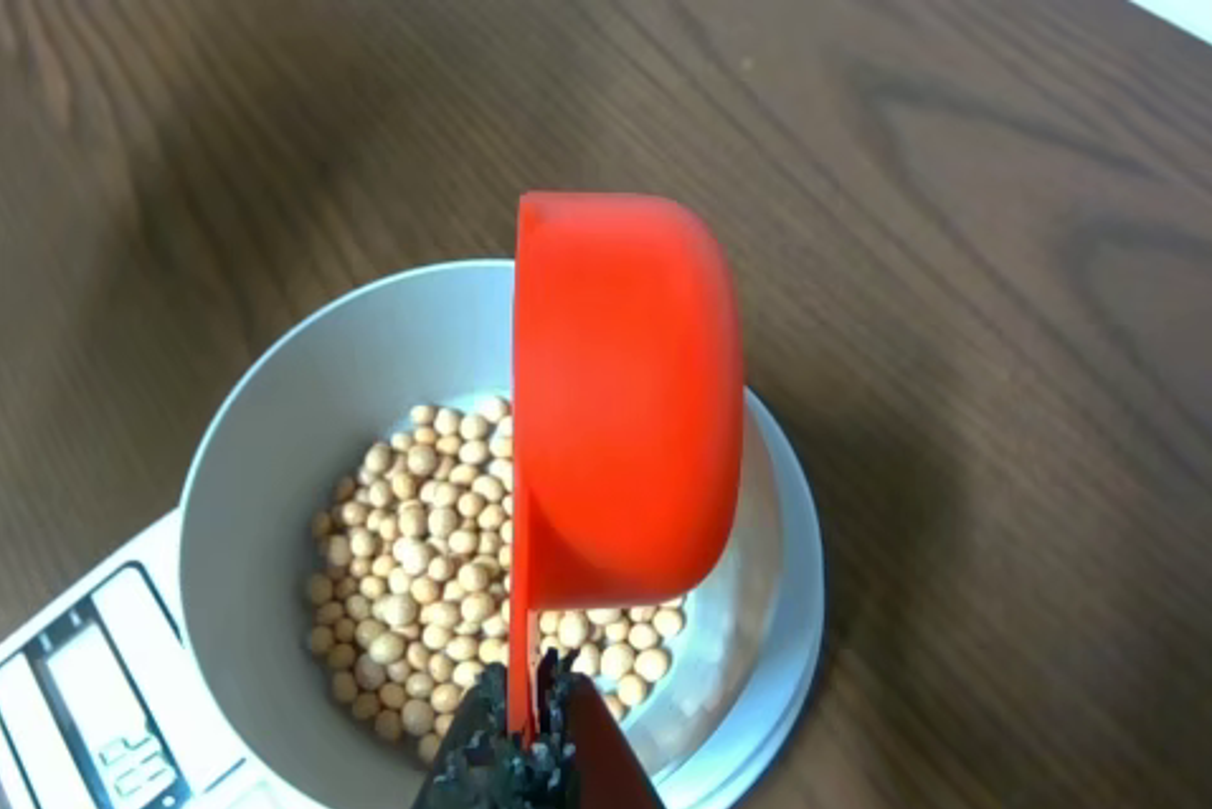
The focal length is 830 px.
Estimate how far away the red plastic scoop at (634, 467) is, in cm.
10.0
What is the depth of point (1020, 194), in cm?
28.0
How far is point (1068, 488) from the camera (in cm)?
23.7
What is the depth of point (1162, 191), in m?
0.275
